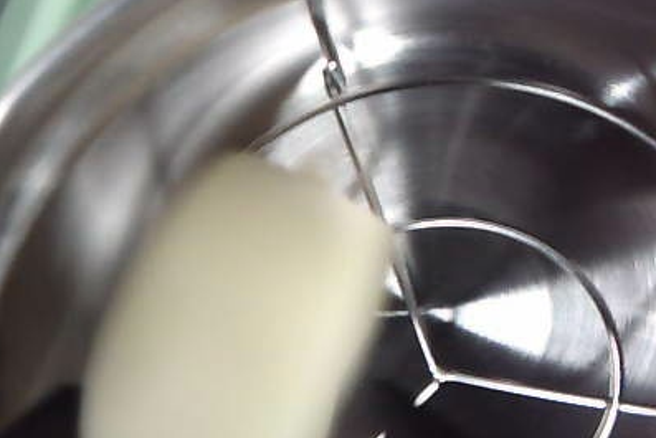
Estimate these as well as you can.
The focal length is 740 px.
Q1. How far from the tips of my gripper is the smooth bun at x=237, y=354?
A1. 2.5 cm

